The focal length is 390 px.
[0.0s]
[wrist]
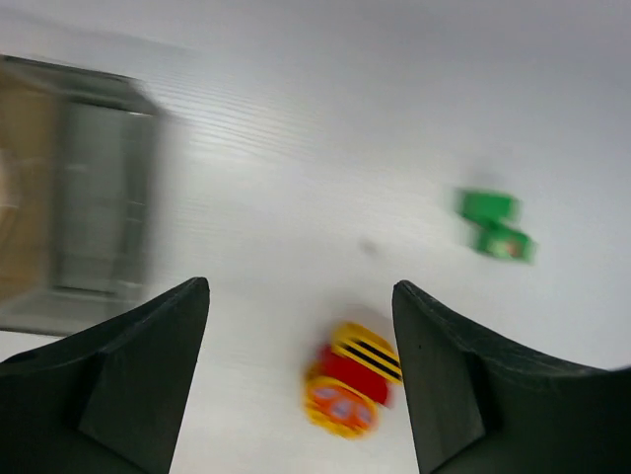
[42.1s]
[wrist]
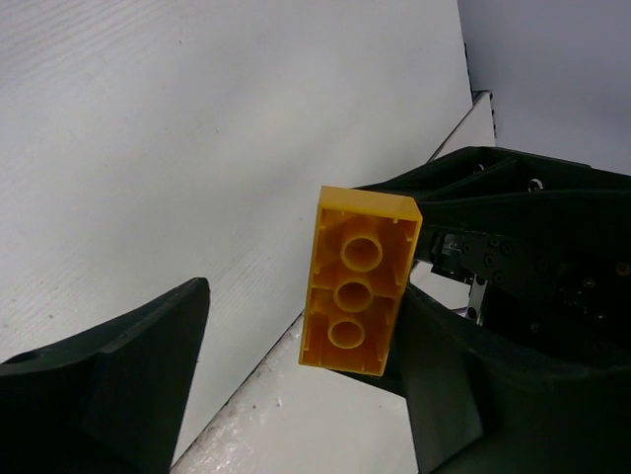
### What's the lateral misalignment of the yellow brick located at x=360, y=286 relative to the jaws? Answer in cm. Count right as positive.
+2.2

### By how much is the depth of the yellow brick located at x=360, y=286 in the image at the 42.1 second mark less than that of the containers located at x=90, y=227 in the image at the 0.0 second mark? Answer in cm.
15.5

